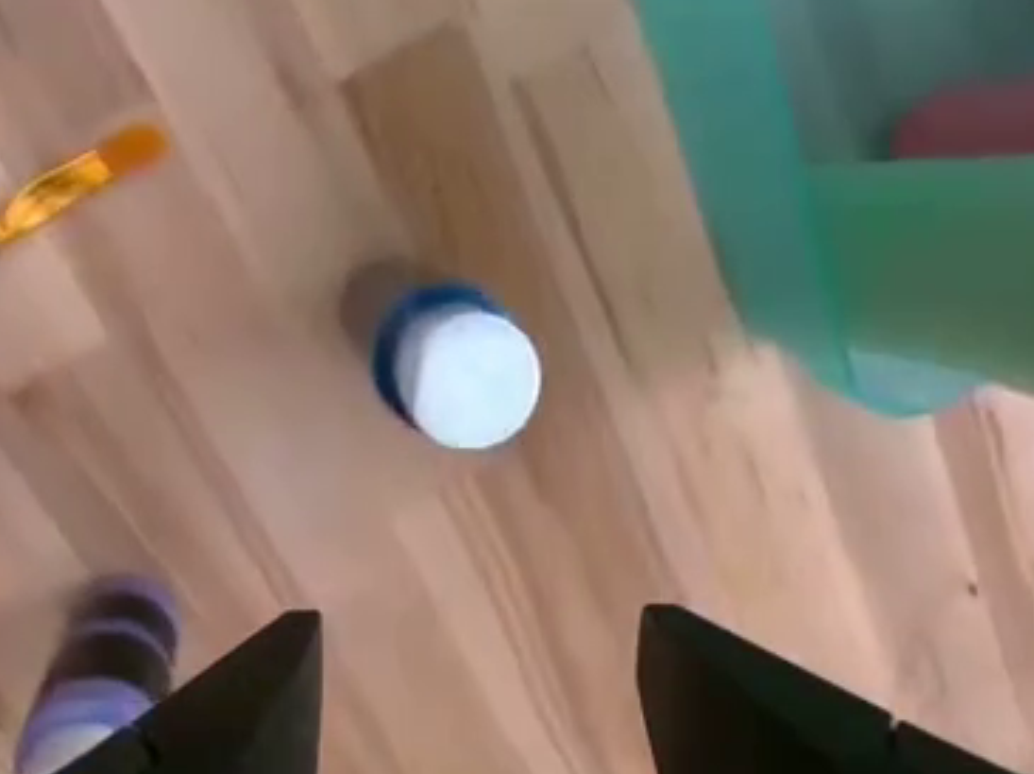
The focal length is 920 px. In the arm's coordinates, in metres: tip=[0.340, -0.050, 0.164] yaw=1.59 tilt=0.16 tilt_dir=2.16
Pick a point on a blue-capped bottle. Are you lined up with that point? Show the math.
Blue-capped bottle: at (449, 367)
Where the gripper would land: (367, 388)
Gap right in the picture ~ 0.007 m
Gap up in the picture ~ 0.022 m
Picture right, in the arm's axes = (cos(yaw), sin(yaw)) = (cos(1.59), sin(1.59)) = (-0.019, 1.000)
Picture up, in the arm's axes = (-sin(yaw), cos(yaw)) = (-1.000, -0.019)
Move = gap right * picture right + gap up * picture up = 0.007 * (-0.019, 1.000) + 0.022 * (-1.000, -0.019) = (-0.022, 0.007) m
New position = tip + move = (0.340, -0.050) + (-0.022, 0.007) = (0.318, -0.043) m
Distance to move = sqrt((-0.022)**2 + 0.007**2) = 0.023 m
Lined up (within 0.02 m)? 0.023 >= 0.02, so no
